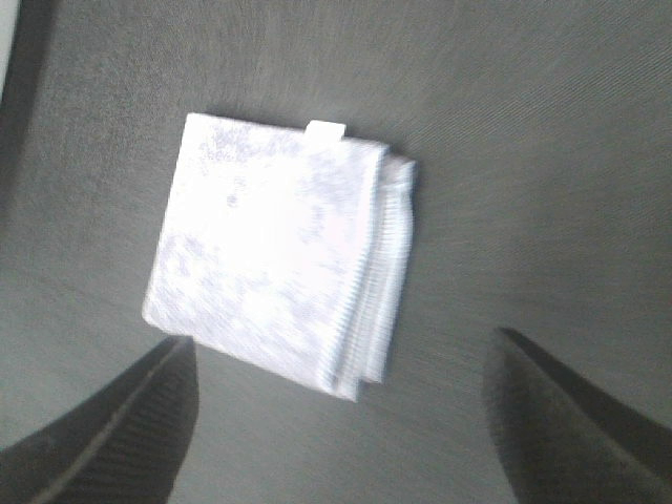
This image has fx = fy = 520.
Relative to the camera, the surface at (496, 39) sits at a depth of 32.8 centimetres.
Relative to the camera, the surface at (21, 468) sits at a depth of 6.8 centimetres.
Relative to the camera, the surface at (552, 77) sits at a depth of 31.6 centimetres.
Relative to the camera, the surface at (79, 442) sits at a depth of 7.5 centimetres.
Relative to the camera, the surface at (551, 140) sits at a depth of 31.3 centimetres.
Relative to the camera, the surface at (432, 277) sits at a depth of 33.3 centimetres.
